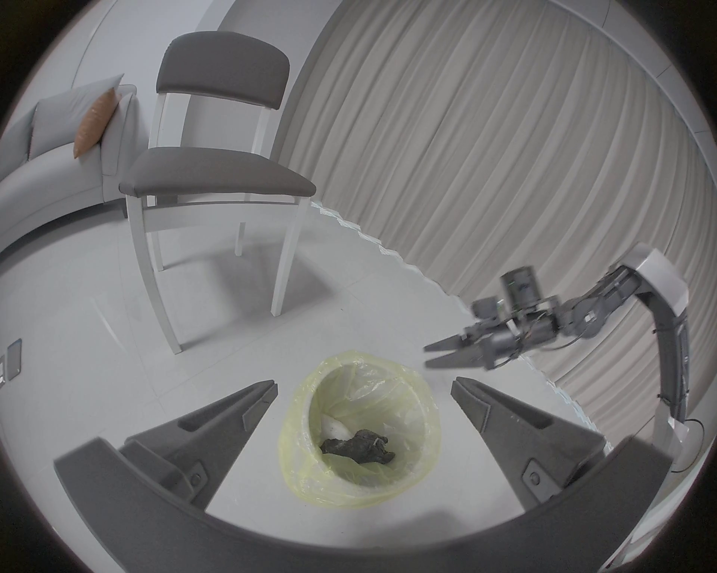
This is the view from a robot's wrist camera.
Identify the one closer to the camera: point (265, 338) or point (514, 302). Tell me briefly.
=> That's point (514, 302).
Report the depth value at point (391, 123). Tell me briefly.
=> Its depth is about 115 cm.
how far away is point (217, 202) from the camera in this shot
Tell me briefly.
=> Approximately 27 cm.
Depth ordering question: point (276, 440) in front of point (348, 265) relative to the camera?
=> Yes
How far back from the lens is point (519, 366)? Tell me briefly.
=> Somewhere near 105 cm.
